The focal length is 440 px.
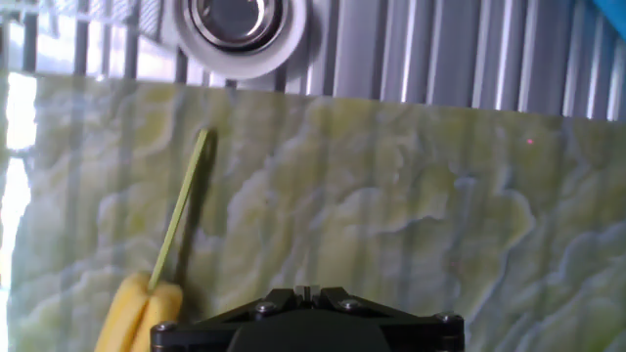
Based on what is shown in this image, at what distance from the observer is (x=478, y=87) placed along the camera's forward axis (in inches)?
14.40

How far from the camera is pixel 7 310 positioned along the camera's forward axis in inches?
14.19

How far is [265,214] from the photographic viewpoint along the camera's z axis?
36.3 cm

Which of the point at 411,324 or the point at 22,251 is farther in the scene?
the point at 22,251

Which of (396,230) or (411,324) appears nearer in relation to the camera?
(411,324)

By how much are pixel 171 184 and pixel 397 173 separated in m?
0.185

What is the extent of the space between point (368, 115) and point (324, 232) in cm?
10.3

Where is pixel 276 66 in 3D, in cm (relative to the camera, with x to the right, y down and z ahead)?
(-3.0, -8.1, 33.7)

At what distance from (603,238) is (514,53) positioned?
0.570 feet

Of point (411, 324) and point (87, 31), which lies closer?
point (411, 324)

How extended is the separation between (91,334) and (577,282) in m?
0.410

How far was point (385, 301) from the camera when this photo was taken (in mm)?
373

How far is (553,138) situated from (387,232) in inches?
6.21

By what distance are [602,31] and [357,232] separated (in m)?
0.263

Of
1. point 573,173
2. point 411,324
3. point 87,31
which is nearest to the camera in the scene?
point 411,324

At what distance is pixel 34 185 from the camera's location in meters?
0.353

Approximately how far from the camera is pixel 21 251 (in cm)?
35.7

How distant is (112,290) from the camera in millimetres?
362

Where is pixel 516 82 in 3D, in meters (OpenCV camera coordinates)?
(0.166, -0.074, 0.367)

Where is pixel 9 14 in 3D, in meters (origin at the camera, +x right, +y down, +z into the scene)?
(-0.237, -0.122, 0.341)

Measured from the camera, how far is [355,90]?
14.21 inches

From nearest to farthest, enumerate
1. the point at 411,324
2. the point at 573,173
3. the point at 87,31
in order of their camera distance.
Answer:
the point at 411,324
the point at 87,31
the point at 573,173

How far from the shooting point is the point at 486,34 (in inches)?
14.31
